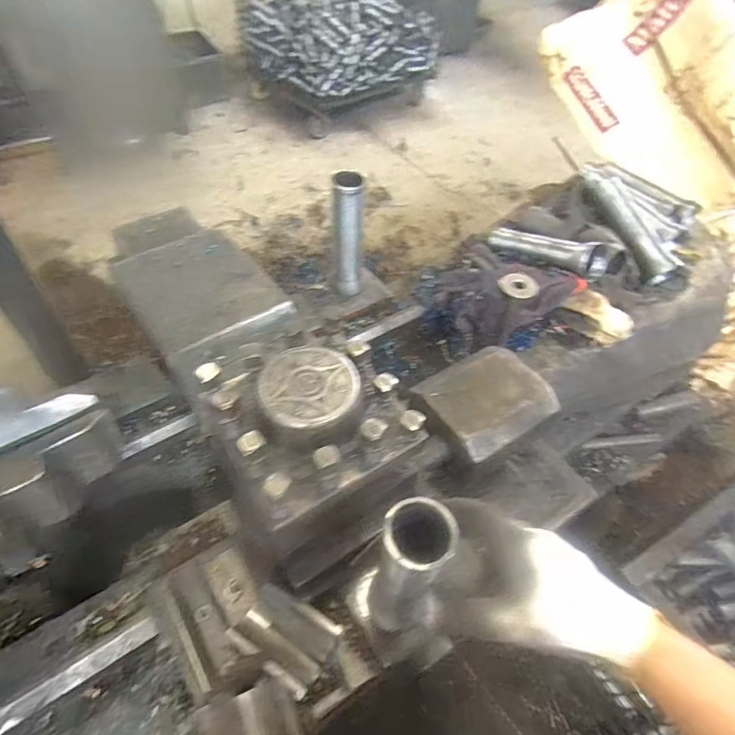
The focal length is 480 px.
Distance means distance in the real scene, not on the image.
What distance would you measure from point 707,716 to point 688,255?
0.767 metres

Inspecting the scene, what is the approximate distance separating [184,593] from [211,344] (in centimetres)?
29.7

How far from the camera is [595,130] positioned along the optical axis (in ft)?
3.769

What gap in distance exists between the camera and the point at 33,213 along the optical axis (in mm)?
2169

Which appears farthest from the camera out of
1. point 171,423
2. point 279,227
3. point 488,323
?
point 279,227

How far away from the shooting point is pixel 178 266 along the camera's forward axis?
0.716m

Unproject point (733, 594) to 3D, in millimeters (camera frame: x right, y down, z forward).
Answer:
(765, 474, 1010)

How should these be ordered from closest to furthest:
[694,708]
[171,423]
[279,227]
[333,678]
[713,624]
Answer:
[694,708], [333,678], [171,423], [713,624], [279,227]

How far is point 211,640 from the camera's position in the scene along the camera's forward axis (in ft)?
1.563

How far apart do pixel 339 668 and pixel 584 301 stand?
1.967 feet

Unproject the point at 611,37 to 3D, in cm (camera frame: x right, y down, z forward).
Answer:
(56.9, -77.1, 112.9)

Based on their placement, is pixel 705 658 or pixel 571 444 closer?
pixel 705 658

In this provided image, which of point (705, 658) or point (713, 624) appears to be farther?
point (713, 624)

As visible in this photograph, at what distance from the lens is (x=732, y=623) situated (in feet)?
3.285

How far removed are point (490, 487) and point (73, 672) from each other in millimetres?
475

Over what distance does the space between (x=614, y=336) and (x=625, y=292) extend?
100 millimetres

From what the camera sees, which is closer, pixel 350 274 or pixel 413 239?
pixel 350 274

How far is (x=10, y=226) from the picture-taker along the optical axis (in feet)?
6.788

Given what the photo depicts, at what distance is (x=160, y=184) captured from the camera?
2.469 metres

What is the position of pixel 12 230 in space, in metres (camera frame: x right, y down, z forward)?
(-1.509, -0.581, 2.057)

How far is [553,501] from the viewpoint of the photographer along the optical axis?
58.5cm

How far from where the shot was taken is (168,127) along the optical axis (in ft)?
8.222

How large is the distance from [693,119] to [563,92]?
0.967ft
